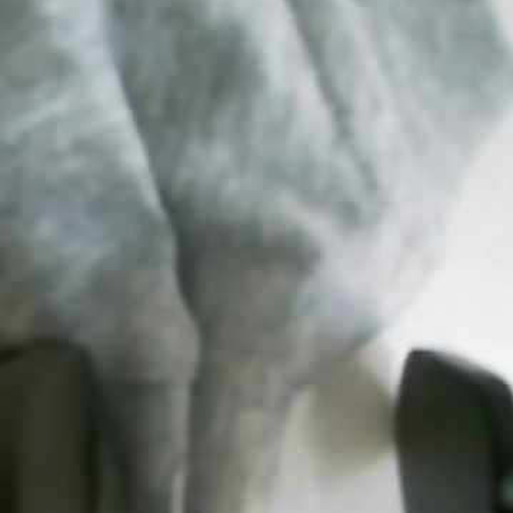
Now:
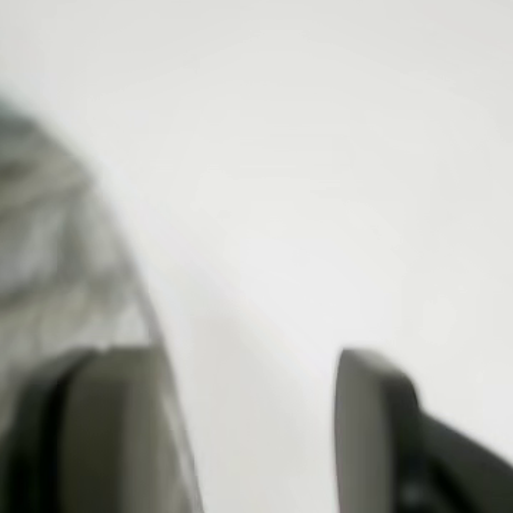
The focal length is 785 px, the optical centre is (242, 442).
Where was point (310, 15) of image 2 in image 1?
out of view
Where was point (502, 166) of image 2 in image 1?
out of view
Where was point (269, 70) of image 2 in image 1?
out of view
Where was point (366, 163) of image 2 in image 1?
out of view
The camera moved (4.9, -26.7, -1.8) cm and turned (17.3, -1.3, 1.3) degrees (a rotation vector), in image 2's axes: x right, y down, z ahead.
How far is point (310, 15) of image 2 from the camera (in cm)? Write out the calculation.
Match in image 1: out of view, so can't triangulate
Estimated depth ≈ 21.2 cm
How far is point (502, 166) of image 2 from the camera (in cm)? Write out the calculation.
Match in image 1: out of view, so can't triangulate
Estimated depth ≈ 20.8 cm
